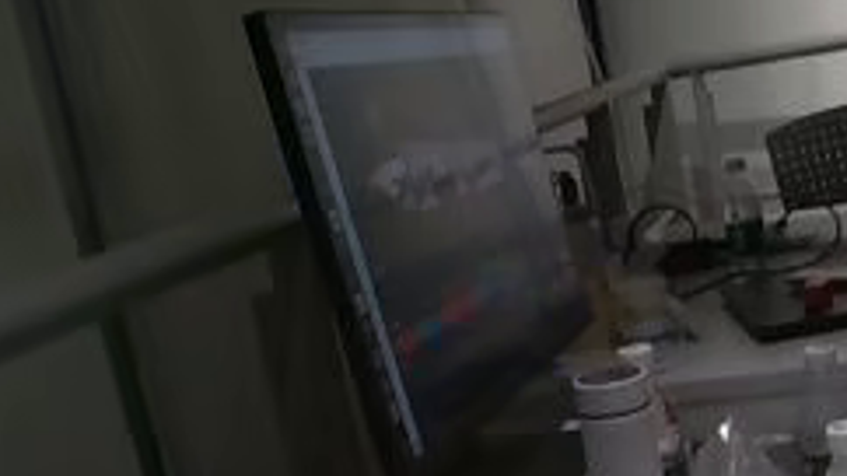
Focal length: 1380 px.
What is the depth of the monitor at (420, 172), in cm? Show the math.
Actual size ≈ 35.8 cm
Edge pixels: (371, 15), (496, 412)
Size in pixels = sqrt((496 - 371)^2 + (412 - 15)^2) = 416 px
Distance = focal length * actual size / size in pixels = 1380 * 35.8 / 416 = 118.8 cm
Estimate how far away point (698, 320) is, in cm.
175.7
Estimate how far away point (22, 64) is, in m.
1.260
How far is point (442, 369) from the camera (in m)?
1.122
